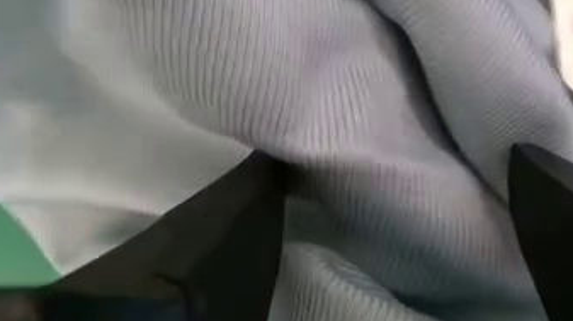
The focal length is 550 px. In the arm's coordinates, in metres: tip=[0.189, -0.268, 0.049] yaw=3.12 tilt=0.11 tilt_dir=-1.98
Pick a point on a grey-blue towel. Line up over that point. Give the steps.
Grey-blue towel: pixel (361, 38)
Spot straight below the gripper: (396, 183)
Offset right in the image ≈ -0.008 m
Offset up in the image ≈ 0.028 m
Image right, in the arm's axes = (cos(yaw), sin(yaw)) = (cos(3.12), sin(3.12)) = (-1.000, 0.022)
Image up, in the arm's axes = (-sin(yaw), cos(yaw)) = (-0.022, -1.000)
Move = offset right * image right + offset up * image up = -0.008 * (-1.000, 0.022) + 0.028 * (-0.022, -1.000) = (0.007, -0.028) m
Target = tip + move = (0.189, -0.268) + (0.007, -0.028) = (0.196, -0.296) m
Distance to move = sqrt(0.007^2 + (-0.028)^2) = 0.029 m
Lined up already (within 0.02 m)? 0.029 >= 0.02, so no
